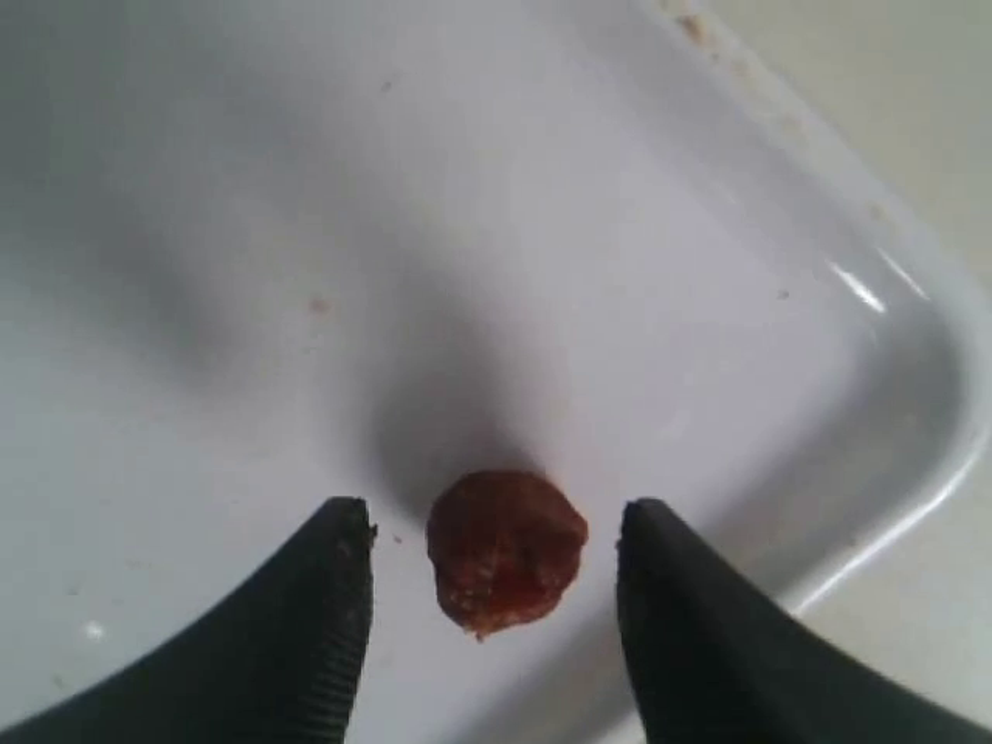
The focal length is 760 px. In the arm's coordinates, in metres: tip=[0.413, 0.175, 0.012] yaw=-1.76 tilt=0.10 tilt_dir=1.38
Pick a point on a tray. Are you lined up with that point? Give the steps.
Tray: at (467, 233)
Going straight down, the gripper lands at: (499, 486)
Offset right in the picture ≈ -0.007 m
Offset up in the picture ≈ 0.044 m
Picture right, in the arm's axes = (cos(yaw), sin(yaw)) = (cos(-1.76), sin(-1.76)) = (-0.188, -0.982)
Picture up, in the arm's axes = (-sin(yaw), cos(yaw)) = (0.982, -0.188)
Move = offset right · picture right + offset up · picture up = -0.007 · (-0.188, -0.982) + 0.044 · (0.982, -0.188) = (0.045, -0.001) m
Target = tip + move = (0.413, 0.175) + (0.045, -0.001) = (0.458, 0.174) m
Distance to move = √(0.045² + (-0.001)²) = 0.045 m
Lined up (within 0.02 m)? 0.045 ≥ 0.02, so no
